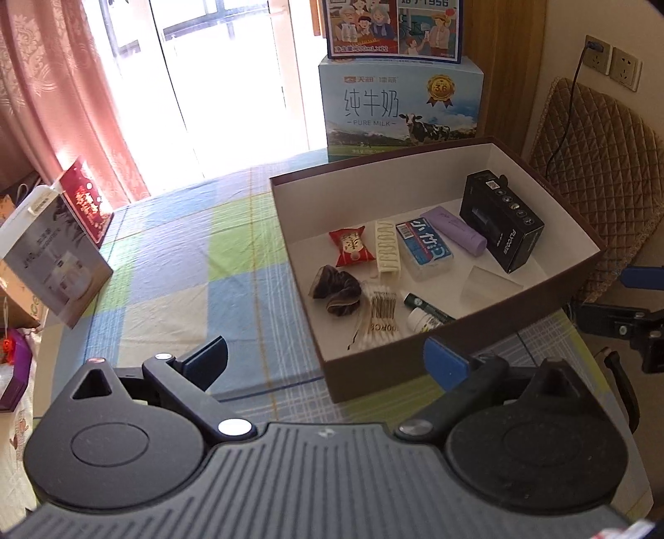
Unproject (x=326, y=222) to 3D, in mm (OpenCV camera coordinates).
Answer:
(1, -59, 439)

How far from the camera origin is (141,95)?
3.668 feet

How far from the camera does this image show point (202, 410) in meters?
0.07

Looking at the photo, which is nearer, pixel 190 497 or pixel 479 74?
pixel 190 497

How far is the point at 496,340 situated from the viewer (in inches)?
12.27

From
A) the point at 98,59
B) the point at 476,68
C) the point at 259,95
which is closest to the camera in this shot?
the point at 476,68

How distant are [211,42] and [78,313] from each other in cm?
138.4

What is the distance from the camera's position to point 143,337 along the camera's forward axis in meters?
0.36

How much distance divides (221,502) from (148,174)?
5.259ft

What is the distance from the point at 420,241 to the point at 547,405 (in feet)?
1.12

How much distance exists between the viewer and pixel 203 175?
5.366 feet

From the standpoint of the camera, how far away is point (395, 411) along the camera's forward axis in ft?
0.94

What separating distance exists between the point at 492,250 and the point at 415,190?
0.14 metres

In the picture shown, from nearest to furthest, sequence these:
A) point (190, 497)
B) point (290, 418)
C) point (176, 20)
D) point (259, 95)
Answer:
point (190, 497), point (290, 418), point (176, 20), point (259, 95)

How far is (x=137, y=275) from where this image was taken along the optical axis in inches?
17.33

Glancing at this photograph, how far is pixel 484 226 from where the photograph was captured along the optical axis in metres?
0.40

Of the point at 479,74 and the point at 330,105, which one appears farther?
the point at 330,105

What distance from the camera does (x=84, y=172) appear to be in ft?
1.43

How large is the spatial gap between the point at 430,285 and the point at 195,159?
5.137ft

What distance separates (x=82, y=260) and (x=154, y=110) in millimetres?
1244

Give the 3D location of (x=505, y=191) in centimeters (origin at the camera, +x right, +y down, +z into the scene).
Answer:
(24.5, -9.9, 36.5)

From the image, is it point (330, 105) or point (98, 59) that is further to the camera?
point (98, 59)

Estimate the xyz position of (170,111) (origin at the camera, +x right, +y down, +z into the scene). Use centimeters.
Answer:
(-78.8, -77.2, 128.5)
